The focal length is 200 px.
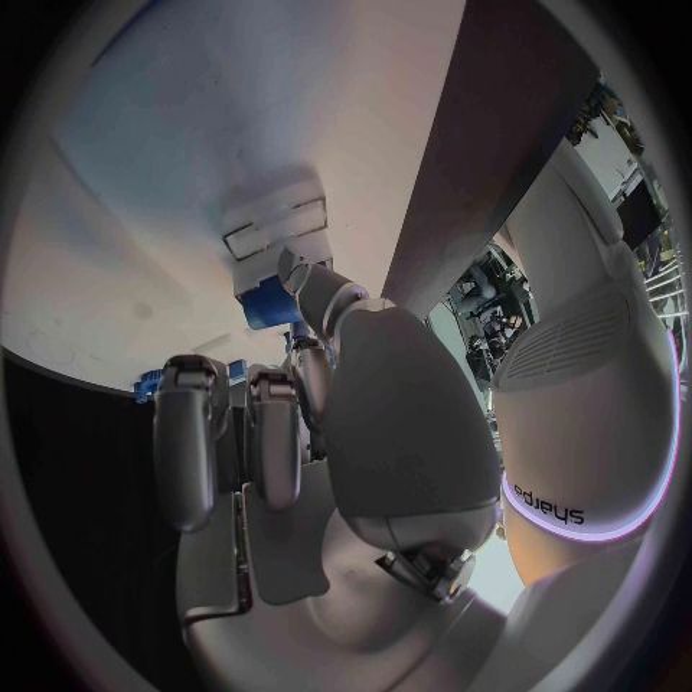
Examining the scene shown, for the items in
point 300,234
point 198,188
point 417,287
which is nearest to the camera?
point 198,188

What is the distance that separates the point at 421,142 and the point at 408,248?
0.10 meters

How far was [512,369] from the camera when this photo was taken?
19.6 centimetres

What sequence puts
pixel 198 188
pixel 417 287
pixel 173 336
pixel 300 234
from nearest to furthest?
pixel 198 188 → pixel 300 234 → pixel 173 336 → pixel 417 287

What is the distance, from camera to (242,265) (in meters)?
0.10

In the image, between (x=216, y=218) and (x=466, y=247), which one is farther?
(x=466, y=247)

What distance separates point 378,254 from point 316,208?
0.09m

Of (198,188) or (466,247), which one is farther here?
(466,247)

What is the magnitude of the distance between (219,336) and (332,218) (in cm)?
14.8

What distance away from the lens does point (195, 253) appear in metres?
0.09

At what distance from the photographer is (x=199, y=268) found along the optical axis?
0.10 meters

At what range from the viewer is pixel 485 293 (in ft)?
6.21

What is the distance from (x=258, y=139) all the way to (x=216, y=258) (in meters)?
0.07

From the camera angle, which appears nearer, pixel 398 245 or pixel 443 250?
pixel 398 245

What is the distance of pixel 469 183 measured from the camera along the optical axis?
119mm

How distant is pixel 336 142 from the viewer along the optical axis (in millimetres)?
74

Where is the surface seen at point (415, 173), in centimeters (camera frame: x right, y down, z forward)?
(4.9, -8.9, 10.2)

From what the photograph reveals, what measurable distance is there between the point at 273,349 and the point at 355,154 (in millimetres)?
209

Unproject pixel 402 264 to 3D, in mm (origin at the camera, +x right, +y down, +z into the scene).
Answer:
(68, -71, 199)

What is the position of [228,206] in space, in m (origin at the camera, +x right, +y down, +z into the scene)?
(-0.058, -0.057, 0.080)

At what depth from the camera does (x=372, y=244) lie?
151 millimetres

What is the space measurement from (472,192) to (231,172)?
0.18 m

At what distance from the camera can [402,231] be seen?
15.0 centimetres
